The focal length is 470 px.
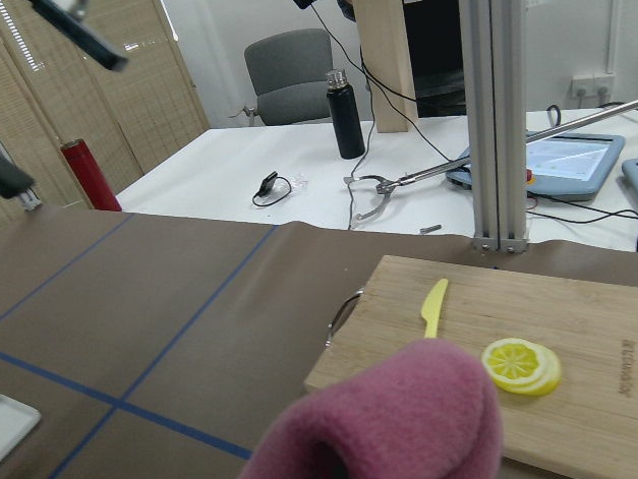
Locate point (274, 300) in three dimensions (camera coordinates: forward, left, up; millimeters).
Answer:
(698, 66, -91)

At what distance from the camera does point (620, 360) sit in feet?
1.515

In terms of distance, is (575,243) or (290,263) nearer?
(575,243)

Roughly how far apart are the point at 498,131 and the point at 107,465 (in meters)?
0.591

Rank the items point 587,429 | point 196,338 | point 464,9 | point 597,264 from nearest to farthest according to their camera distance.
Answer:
point 587,429 → point 464,9 → point 597,264 → point 196,338

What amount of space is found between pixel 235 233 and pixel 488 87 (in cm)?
52.7

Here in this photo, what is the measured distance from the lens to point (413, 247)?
0.715 m

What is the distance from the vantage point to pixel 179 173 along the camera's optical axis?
59.47 inches

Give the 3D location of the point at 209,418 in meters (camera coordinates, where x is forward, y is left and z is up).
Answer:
(0.552, 0.129, -0.210)

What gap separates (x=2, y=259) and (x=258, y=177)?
2.119 ft

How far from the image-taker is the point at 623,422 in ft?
1.356

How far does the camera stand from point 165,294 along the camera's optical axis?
0.783 m

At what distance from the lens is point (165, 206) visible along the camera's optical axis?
4.347 ft

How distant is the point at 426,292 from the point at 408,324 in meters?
0.060

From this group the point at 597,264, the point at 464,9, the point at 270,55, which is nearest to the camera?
the point at 464,9

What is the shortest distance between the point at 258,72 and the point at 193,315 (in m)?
2.027

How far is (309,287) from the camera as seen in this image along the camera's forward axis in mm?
701

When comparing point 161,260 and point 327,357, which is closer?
point 327,357

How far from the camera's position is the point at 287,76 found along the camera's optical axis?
2446mm

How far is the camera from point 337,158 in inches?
51.28

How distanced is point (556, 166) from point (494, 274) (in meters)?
0.459

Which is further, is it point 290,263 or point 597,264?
point 290,263

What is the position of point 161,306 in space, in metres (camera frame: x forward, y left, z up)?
(0.756, 0.253, -0.108)
